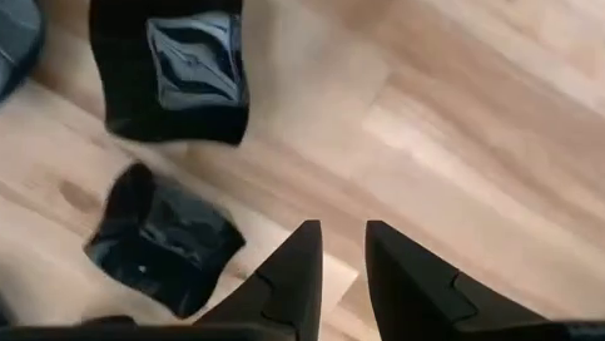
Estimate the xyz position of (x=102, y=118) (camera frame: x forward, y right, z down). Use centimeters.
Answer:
(27.5, -13.5, -3.5)

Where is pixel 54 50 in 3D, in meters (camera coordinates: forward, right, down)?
(0.264, -0.162, -0.078)

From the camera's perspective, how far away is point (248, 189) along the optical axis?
0.275 m

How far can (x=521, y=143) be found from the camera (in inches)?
9.28

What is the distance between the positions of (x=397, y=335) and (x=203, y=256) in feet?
0.703

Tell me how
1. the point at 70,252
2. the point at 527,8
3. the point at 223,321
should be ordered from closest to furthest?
the point at 223,321 < the point at 527,8 < the point at 70,252

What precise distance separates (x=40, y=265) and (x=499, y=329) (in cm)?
37.3

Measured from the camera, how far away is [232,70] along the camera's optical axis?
0.226 m

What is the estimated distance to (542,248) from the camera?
0.836 feet

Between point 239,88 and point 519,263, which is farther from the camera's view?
point 519,263

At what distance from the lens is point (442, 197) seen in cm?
25.5

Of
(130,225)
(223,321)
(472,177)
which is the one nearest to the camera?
(223,321)

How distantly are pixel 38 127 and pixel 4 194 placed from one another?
7.0 cm

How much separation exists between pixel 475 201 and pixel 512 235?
0.112ft

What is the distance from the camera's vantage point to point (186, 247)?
28.0cm

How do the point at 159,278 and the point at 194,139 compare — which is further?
the point at 159,278

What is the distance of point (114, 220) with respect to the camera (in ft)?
0.909

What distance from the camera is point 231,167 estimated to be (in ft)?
0.890

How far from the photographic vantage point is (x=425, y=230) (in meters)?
0.264

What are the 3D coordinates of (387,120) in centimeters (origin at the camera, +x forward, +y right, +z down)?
(24.4, 5.2, -3.0)

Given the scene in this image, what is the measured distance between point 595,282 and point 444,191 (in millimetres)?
117

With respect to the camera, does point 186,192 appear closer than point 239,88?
No

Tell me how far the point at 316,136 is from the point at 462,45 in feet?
0.325
